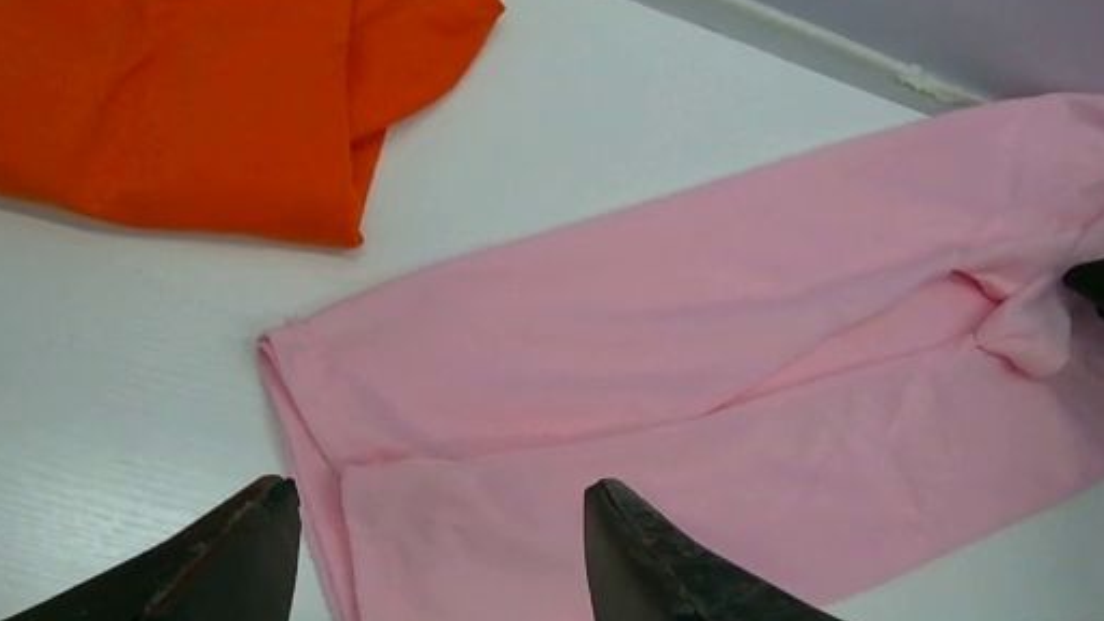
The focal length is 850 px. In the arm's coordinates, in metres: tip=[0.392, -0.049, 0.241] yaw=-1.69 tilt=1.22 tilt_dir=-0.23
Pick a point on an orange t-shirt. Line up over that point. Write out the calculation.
Orange t-shirt: at (184, 50)
Where the gripper would land: (319, 597)
Gap right in the image ≈ -0.075 m
Gap up in the image ≈ 0.232 m
Image right, in the arm's axes = (cos(yaw), sin(yaw)) = (cos(-1.69), sin(-1.69)) = (-0.119, -0.993)
Image up, in the arm's axes = (-sin(yaw), cos(yaw)) = (0.993, -0.119)
Move = gap right · image right + gap up · image up = -0.075 · (-0.119, -0.993) + 0.232 · (0.993, -0.119) = (0.239, 0.047) m
New position = tip + move = (0.392, -0.049) + (0.239, 0.047) = (0.631, -0.002) m
Length of the move = √(0.239² + 0.047²) = 0.244 m
Lined up to begin with (within 0.02 m)? 0.244 ≥ 0.02, so no
